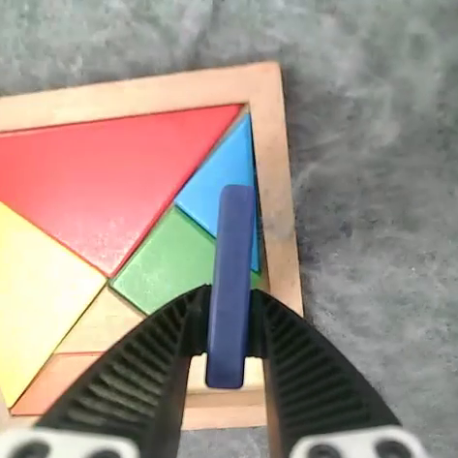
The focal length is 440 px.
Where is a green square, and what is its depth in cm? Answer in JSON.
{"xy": [166, 266], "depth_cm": 14.3}
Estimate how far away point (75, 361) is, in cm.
15.7
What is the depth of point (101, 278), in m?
0.145
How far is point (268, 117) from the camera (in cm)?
12.7
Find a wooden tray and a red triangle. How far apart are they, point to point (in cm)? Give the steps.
Wooden tray: pixel (272, 165), depth ~ 13.1 cm
Red triangle: pixel (103, 174), depth ~ 13.5 cm
Offset across the image ~ 5.2 cm
Depth offset = 13.5 - 13.1 = 0.4 cm
Total distance = sqrt(offset across the image**2 + depth offset**2) = sqrt(5.2**2 + 0.4**2) = 5.2 cm
